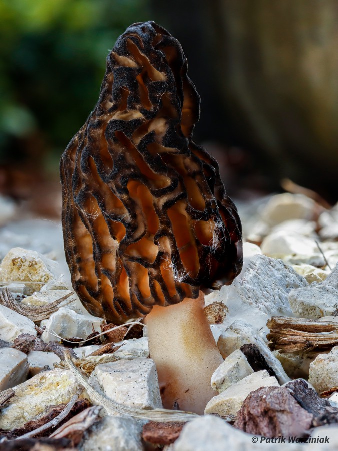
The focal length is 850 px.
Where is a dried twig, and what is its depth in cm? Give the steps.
Location: (123, 408)
Endpoints: (64, 359), (191, 420)
Apparent span = sqrt((191 - 64)**2 + (420 - 359)**2) = 141 px
True span ~ 3.3 cm
Distance from the camera = focal length * true span / apparent span = 850 * 3.3 / 141 = 19.9 cm
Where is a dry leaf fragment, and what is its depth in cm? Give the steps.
Location: (78, 425)
Endpoints: (51, 438), (102, 407)
Apparent span = sqrt((102 - 51)**2 + (438 - 407)**2) = 60 px
True span ~ 1.3 cm
Distance from the camera = focal length * true span / apparent span = 850 * 1.3 / 60 = 18.4 cm
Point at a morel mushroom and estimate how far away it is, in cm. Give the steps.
Location: (147, 192)
Endpoints: (138, 24), (180, 406)
Apparent span = sqrt((180 - 138)**2 + (406 - 24)**2) = 384 px
True span ~ 10.2 cm
Distance from the camera = focal length * true span / apparent span = 850 * 10.2 / 384 = 22.6 cm
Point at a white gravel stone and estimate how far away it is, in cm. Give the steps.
Location: (260, 291)
Endpoints: (225, 319), (293, 270)
Apparent span = sqrt((293 - 225)**2 + (319 - 270)**2) = 84 px
True span ~ 2.7 cm
Distance from the camera = focal length * true span / apparent span = 850 * 2.7 / 84 = 27.3 cm
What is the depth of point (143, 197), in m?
0.223
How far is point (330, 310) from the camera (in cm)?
25.7
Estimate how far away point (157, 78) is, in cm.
21.9
